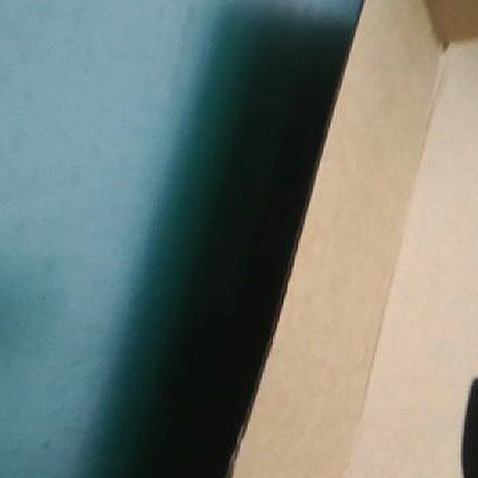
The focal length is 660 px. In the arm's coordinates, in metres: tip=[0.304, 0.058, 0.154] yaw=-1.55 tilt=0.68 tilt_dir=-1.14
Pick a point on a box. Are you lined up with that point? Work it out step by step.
Box: at (469, 248)
Where the gripper would land if lowered vertically: (33, 349)
Offset right in the picture: about 0.213 m
Offset up in the picture: about 0.015 m
Picture right, in the arm's axes = (cos(yaw), sin(yaw)) = (cos(-1.55), sin(-1.55)) = (0.021, -1.000)
Picture up, in the arm's axes = (-sin(yaw), cos(yaw)) = (1.000, 0.021)
Move = offset right * picture right + offset up * picture up = 0.213 * (0.021, -1.000) + 0.015 * (1.000, 0.021) = (0.019, -0.213) m
Target = tip + move = (0.304, 0.058) + (0.019, -0.213) = (0.323, -0.155) m
Distance to move = sqrt(0.019^2 + (-0.213)^2) = 0.214 m
Lined up (within 0.02 m)? 0.214 >= 0.02, so no
